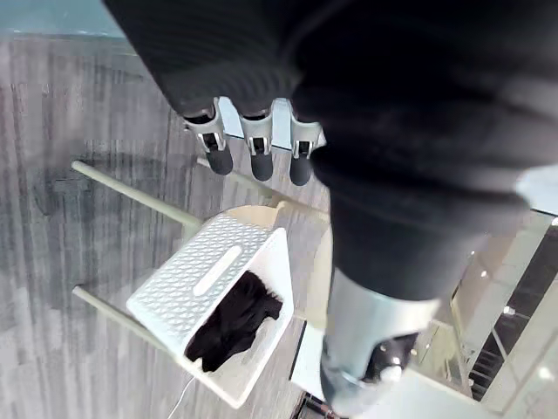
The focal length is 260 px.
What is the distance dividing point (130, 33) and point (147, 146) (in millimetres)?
816

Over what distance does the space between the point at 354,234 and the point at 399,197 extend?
0.02m

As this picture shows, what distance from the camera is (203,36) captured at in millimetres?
67

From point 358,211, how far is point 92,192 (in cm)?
81.2

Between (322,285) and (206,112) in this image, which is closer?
(206,112)

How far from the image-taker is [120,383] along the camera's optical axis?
3.276ft

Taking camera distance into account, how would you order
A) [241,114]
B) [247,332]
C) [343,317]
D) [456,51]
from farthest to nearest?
[247,332], [241,114], [343,317], [456,51]

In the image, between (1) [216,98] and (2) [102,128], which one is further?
(2) [102,128]

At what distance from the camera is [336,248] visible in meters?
0.09

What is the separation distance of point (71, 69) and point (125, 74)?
12.3 centimetres

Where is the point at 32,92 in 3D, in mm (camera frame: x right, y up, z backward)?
(-506, 250, -522)

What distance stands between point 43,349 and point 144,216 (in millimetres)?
435

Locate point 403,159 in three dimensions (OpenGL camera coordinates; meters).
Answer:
(0.029, 0.015, -0.066)

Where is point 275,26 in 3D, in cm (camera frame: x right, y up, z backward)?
(-0.3, 4.6, -6.4)

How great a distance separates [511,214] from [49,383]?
1.12m

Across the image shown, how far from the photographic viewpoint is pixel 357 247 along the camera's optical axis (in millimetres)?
78

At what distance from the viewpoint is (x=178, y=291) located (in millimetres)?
423

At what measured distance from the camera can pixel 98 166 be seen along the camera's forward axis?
67.9cm

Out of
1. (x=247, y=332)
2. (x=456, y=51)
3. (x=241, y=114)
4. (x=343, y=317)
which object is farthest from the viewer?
(x=247, y=332)

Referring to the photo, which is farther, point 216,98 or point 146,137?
point 146,137

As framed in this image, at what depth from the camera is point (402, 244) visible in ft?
0.23

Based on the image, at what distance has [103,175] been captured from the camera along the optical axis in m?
0.60

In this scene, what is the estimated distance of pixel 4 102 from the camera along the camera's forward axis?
1.611ft
